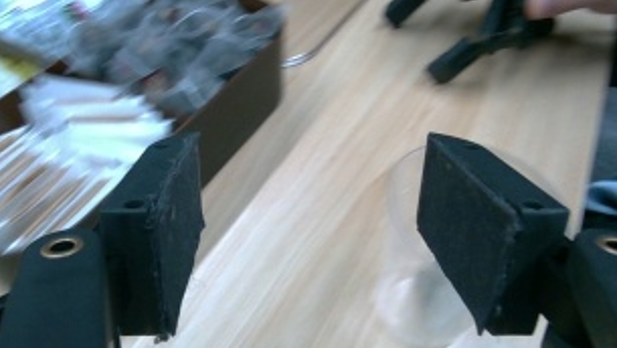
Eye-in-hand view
The real-world distance between point [211, 23] and the cup seen at [433, 292] is approximately 0.230 m.
Seen from the camera, the cup seen at [433, 292] lies at a depth of 0.249 m.
Point [211, 23] has a depth from the camera of 0.308 m.
